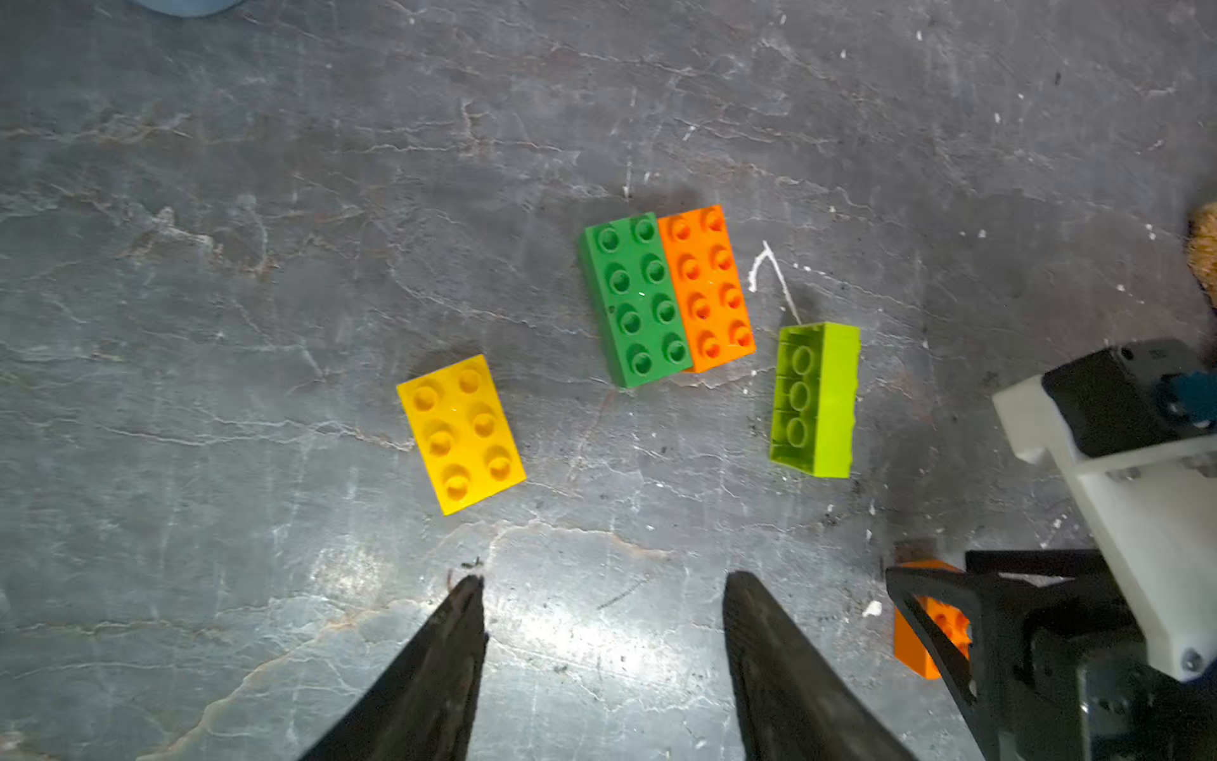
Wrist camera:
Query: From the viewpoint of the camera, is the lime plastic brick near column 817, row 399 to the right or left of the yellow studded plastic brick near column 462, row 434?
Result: Right.
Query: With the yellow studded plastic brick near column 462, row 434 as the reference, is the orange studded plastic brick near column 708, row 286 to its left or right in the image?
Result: Right.
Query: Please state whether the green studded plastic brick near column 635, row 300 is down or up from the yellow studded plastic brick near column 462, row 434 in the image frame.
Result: Up.
